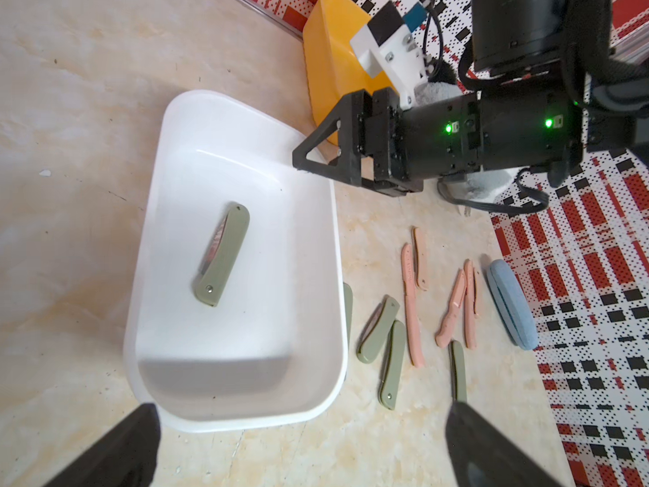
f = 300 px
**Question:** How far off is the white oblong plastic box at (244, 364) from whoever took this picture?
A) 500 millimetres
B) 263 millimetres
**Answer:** B) 263 millimetres

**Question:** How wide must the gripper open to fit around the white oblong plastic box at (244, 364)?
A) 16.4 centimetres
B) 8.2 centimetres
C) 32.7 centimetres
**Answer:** A) 16.4 centimetres

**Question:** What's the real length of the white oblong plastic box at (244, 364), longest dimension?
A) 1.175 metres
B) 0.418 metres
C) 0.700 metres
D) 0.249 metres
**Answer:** D) 0.249 metres

